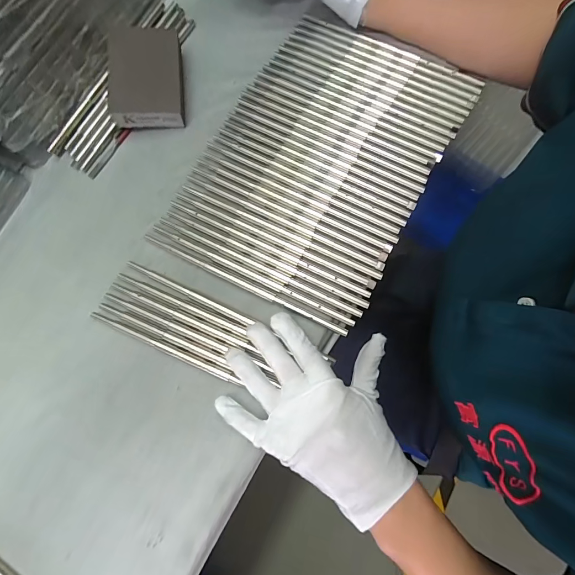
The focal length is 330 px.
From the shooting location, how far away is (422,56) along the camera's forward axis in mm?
346

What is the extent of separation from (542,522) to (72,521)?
13.18 inches

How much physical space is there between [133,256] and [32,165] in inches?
6.00

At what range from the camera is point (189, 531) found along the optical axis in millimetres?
273

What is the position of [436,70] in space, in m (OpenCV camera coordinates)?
(0.155, -0.226, 0.339)

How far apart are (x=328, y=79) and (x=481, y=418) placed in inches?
13.58

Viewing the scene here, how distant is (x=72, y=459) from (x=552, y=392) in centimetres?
35.8

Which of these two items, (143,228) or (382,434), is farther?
(143,228)

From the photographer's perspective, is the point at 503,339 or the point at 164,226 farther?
the point at 164,226

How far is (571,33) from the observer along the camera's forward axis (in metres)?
0.262

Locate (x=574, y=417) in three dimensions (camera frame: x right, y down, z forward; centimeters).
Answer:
(15.6, 7.1, 17.9)

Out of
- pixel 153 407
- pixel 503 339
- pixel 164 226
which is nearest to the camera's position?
pixel 503 339

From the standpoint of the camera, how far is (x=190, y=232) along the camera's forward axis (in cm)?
32.4

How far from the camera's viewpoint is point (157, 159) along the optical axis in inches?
13.79

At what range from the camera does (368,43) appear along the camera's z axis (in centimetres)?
35.2

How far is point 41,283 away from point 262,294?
8.42 inches

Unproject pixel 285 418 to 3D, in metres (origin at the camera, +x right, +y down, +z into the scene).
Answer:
(-0.001, 0.103, 0.263)

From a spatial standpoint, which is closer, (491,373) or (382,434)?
(491,373)

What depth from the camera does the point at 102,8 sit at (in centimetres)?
33.4

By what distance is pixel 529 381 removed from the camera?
0.202 metres

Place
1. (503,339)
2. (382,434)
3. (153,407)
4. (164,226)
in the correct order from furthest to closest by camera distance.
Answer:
(164,226) > (153,407) > (382,434) > (503,339)

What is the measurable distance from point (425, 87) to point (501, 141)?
0.474 m

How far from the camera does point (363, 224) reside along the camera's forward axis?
316 millimetres
